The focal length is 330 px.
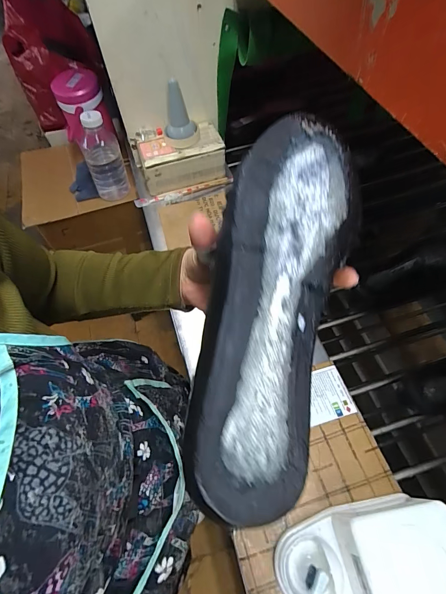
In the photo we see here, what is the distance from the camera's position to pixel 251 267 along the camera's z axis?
0.19m

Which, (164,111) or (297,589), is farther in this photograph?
(164,111)

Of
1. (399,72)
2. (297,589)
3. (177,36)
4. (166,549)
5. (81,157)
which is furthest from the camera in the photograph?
(81,157)

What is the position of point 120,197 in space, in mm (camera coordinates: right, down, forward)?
(-295, -289, 903)

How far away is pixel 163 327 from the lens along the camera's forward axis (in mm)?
1514

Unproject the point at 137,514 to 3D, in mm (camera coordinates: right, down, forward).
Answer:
(-84, 209, 325)

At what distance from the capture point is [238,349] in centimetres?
17.8

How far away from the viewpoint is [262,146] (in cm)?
22.1

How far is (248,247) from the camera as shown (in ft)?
0.62

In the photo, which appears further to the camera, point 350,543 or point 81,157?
point 81,157

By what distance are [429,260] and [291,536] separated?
0.52 metres

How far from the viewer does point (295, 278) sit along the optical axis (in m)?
0.20

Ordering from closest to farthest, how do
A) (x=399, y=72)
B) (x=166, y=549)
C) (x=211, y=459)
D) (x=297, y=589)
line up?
(x=211, y=459) → (x=399, y=72) → (x=166, y=549) → (x=297, y=589)

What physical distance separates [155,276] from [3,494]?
198mm

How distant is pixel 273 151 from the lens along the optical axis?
0.22 meters

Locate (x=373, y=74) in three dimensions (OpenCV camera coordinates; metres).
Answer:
(0.147, -0.220, 0.314)

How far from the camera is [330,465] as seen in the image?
49.3 cm

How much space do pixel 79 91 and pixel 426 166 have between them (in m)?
0.91

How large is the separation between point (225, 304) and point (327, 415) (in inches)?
16.32

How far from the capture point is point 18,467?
7.17 inches

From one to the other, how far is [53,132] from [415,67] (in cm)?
107.9

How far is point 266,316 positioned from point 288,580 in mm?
396

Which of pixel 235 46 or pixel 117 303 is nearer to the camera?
pixel 117 303
